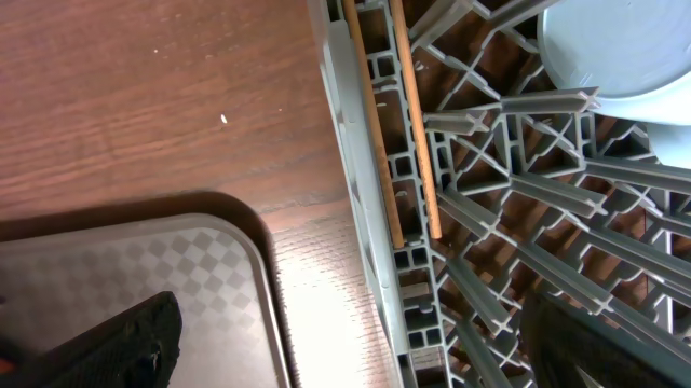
**Question:** Is the pale-blue cup-like bowl at pixel (620, 54) left or right of the gripper, and by how much? Roughly is fine. Tell me briefly.
**Answer:** Roughly 5 in to the right.

**Question:** wrist cam says up or down from the tool axis for the pale-blue cup-like bowl at pixel (620, 54)? Answer in a sentence.
**Answer:** The gripper should go up.

**Question:** Along the approach axis, how far is the pale-blue cup-like bowl at pixel (620, 54) ahead of the jaws? Roughly is fine. Tell me briefly.
**Answer:** Roughly 4 in ahead of the tips.

